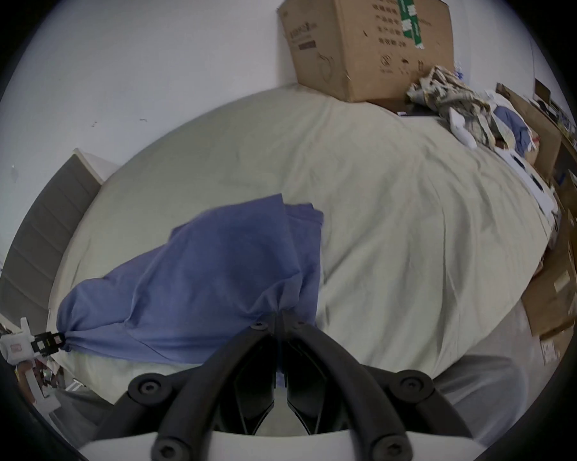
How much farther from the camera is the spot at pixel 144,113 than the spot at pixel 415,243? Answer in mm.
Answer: 531
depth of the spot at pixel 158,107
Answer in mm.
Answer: 710
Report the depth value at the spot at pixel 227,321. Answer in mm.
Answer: 143
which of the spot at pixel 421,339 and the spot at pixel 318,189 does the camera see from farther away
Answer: spot at pixel 318,189
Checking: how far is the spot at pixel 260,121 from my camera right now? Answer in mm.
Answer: 454
